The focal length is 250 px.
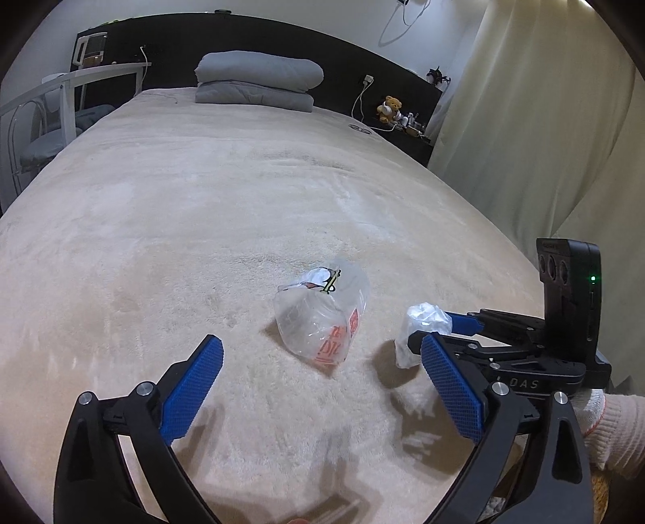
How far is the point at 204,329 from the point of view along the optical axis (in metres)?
0.195

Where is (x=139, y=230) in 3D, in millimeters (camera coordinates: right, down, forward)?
(-218, -46, 234)

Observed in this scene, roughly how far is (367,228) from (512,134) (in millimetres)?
1577

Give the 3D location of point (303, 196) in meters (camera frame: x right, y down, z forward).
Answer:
(-0.033, -0.122, 0.403)

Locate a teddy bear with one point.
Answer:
(389,109)

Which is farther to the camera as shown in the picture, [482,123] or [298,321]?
[482,123]

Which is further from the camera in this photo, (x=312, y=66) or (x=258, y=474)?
(x=312, y=66)

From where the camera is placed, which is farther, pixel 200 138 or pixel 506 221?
pixel 506 221

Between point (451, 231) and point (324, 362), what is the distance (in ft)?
1.664

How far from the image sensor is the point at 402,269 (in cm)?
34.3

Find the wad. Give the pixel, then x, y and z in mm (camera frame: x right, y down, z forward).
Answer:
(423, 327), at (76, 44, 174)

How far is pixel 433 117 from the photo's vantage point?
185.7cm

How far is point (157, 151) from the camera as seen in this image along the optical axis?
1.282 feet

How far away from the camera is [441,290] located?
1.154ft

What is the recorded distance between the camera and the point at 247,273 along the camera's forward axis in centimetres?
25.1

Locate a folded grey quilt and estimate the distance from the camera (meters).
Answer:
(258, 81), 0.969 meters

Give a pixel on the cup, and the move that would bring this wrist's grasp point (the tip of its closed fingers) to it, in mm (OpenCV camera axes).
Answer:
(323, 315), offset (0, -2, 48)

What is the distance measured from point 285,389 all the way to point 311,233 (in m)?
0.204

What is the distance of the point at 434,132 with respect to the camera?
5.973 feet

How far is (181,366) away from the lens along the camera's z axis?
0.271 feet
